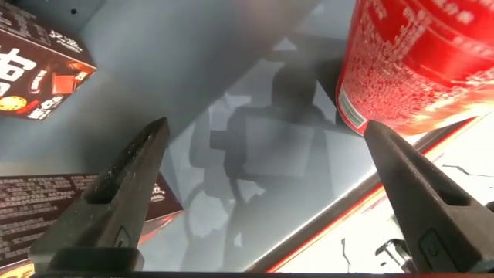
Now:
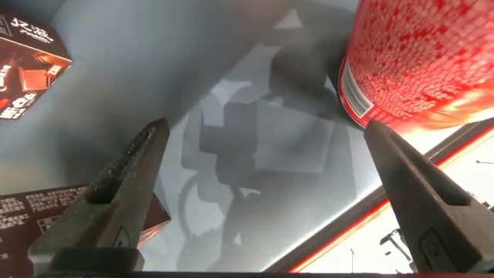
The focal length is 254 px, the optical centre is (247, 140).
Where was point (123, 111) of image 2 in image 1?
[141, 115]
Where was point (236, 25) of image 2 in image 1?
[243, 45]
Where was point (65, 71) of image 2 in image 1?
[90, 77]
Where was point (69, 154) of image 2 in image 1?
[88, 150]
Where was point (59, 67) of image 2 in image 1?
[85, 73]
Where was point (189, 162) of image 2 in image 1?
[198, 162]
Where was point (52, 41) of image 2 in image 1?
[81, 50]
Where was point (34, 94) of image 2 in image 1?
[60, 97]
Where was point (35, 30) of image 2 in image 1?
[68, 41]
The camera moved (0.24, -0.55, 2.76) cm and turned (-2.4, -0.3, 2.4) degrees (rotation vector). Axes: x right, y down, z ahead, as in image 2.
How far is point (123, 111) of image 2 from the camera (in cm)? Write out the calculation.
Same point in image 1: (141, 115)
Lens distortion: small
Without the rotation = (141, 115) rotated by (2.4, 0.3, -2.4) degrees = (141, 109)
Disparity in x = 141 - 123 = 18 px
Pixels from centre = 141 - 247 = -106 px
Depth = (focal length · move right - pixels from centre · move ahead) / disparity = (254 · 0.24 - (-106) · 2.76) / 18 = (60.96 - (-292.56)) / 18 = 353.52 / 18 = 19.6 cm
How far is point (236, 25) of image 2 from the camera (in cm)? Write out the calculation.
Same point in image 1: (243, 45)
Lens distortion: small
Without the rotation = (243, 45) rotated by (2.4, 0.3, -2.4) degrees = (240, 33)
Disparity in y = 33 - 25 = 8 px, too small to triangulate
Depth by eye ≈ 17.5 cm
